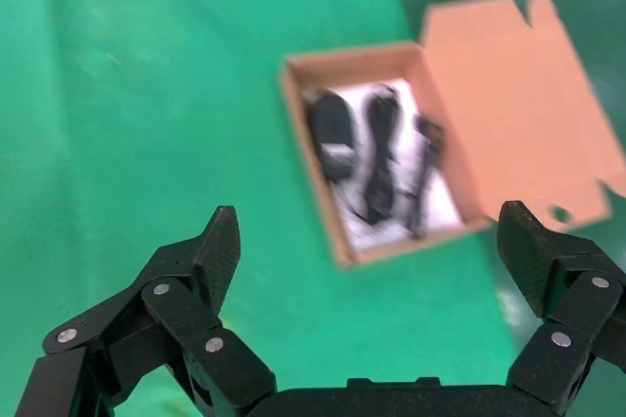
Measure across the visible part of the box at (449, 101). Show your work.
Physical size ≈ 26.3 cm
Edges: (424, 26), (489, 223)
Size in the image = √((489 - 424)² + (223 - 26)²) = 207 px
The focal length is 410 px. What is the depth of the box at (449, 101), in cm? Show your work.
Depth = focal length × physical size / size in the image = 410 × 26.3 / 207 = 52.1 cm
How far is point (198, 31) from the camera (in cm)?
49.2
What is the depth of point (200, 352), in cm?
8.1
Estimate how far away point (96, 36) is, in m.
0.45
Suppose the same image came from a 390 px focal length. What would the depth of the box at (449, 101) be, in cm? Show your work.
Depth = focal length × physical size / size in the image = 390 × 26.3 / 207 = 49.6 cm
